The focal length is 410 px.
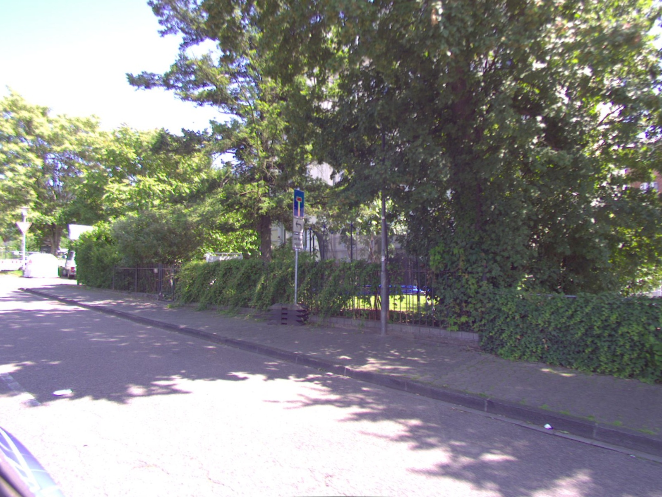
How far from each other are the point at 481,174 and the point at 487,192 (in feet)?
1.25

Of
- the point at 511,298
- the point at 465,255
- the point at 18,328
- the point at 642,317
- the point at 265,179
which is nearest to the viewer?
the point at 642,317

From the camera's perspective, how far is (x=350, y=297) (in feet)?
28.3

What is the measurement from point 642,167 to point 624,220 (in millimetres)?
2658

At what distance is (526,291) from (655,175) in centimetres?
481

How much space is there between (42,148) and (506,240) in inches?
1492

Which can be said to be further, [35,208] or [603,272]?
[35,208]

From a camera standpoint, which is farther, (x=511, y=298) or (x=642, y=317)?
(x=511, y=298)

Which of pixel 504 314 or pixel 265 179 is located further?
pixel 265 179

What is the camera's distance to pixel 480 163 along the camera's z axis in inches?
242

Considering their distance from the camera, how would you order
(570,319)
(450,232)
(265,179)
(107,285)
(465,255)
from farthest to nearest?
(107,285) > (265,179) > (450,232) > (465,255) > (570,319)

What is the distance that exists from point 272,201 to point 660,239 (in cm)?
963

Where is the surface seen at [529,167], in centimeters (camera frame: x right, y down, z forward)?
(348, -137, 710)

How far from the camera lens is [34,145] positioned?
107ft

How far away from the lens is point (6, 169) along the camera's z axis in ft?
99.2

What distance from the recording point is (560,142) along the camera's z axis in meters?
6.32

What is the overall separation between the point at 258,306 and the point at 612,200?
25.1ft

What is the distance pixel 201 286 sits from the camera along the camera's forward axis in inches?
487

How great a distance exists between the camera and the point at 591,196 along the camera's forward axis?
22.3ft

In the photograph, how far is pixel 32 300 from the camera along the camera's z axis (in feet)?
50.2

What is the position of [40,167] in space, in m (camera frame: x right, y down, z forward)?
(-21.32, -5.82, 31.05)

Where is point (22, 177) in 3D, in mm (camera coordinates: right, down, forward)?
(-21640, -4856, 29733)

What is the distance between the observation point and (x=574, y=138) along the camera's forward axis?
6.44 metres
